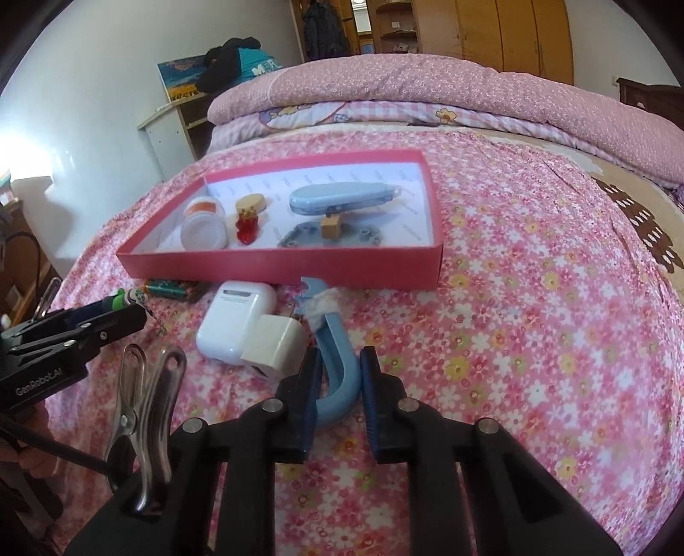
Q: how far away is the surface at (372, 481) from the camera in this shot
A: 9.3 cm
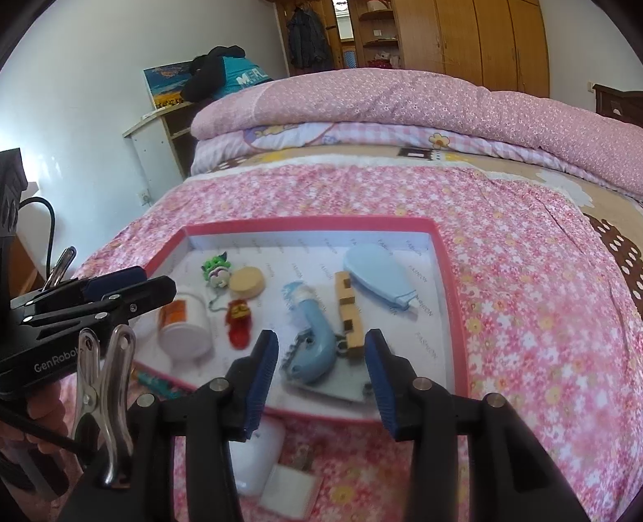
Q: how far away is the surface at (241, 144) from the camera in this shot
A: 66.5 cm
